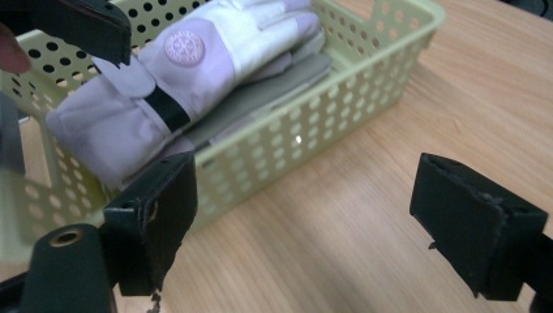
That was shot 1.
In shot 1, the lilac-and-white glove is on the left.
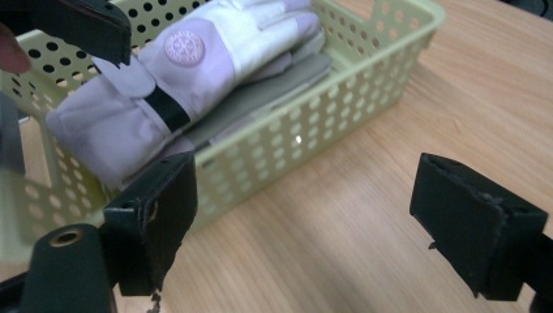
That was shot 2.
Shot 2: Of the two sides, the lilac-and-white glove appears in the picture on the left.
